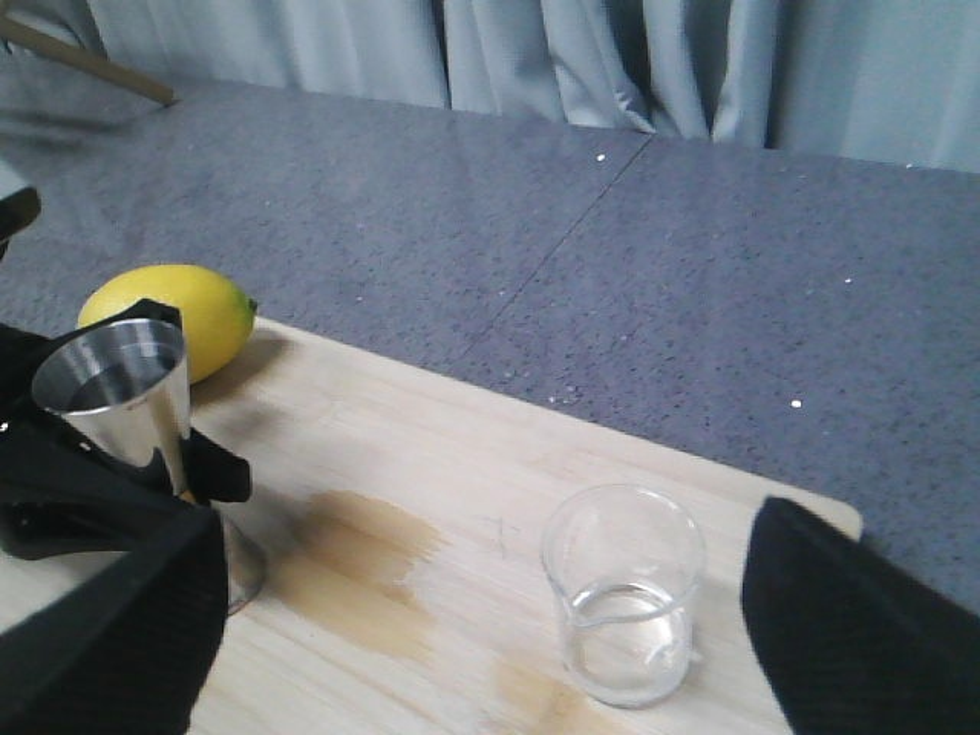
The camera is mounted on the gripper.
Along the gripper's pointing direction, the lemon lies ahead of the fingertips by 27 cm.
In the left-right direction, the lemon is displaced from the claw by 14 cm to the left.
